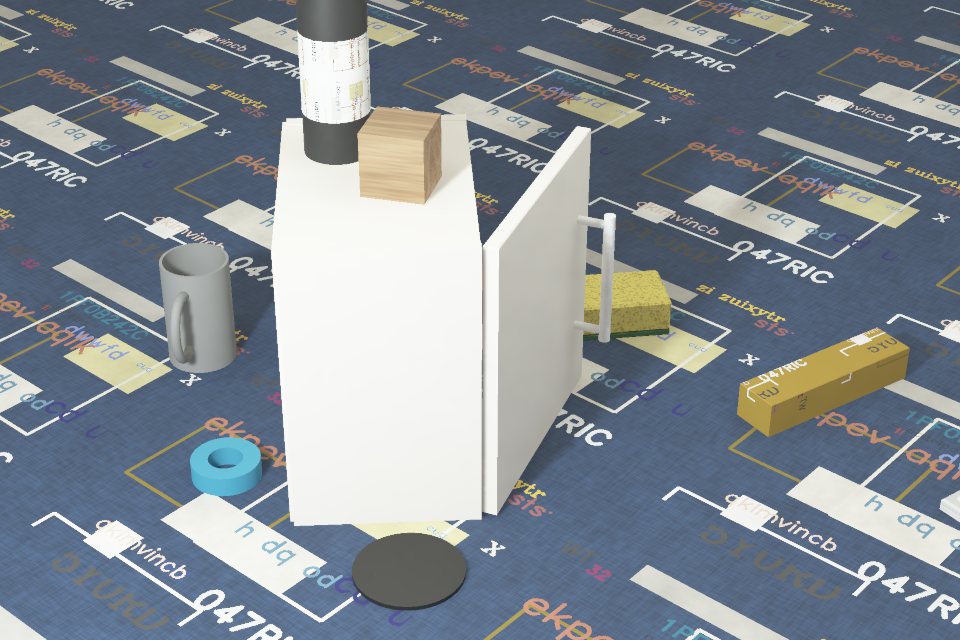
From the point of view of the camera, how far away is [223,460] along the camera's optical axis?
1.609m

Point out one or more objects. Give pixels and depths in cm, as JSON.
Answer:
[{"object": "sponge", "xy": [630, 305], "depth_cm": 177.7}]

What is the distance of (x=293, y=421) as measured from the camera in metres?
1.477

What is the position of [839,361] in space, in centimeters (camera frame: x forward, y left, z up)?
(169.2, -34.8, -4.0)

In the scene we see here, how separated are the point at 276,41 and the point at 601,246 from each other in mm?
716

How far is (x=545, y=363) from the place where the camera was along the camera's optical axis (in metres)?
1.598

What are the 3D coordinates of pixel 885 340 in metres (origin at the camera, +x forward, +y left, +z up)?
(1.724, -0.399, -0.020)

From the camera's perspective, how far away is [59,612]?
144.0 centimetres

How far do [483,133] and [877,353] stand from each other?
0.682 meters

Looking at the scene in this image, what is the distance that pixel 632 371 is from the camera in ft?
5.722

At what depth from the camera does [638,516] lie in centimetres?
154.8

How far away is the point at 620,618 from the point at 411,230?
36.1 centimetres

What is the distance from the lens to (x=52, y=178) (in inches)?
82.51

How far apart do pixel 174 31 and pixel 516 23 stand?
48.6 centimetres

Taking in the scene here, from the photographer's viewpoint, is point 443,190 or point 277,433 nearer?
point 443,190

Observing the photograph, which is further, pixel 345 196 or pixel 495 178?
pixel 495 178

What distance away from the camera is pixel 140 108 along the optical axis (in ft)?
7.422
